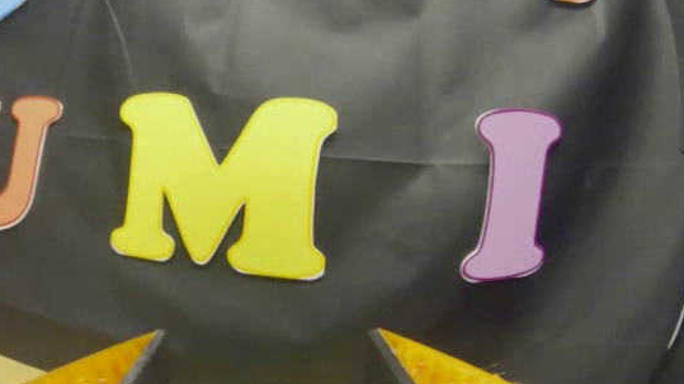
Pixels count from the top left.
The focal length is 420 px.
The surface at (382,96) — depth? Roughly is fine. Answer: approximately 63 cm
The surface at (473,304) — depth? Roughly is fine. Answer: approximately 64 cm
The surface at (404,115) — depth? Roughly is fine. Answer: approximately 63 cm
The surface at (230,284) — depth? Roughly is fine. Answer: approximately 60 cm
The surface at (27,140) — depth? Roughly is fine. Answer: approximately 56 cm
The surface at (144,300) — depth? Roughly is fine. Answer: approximately 58 cm
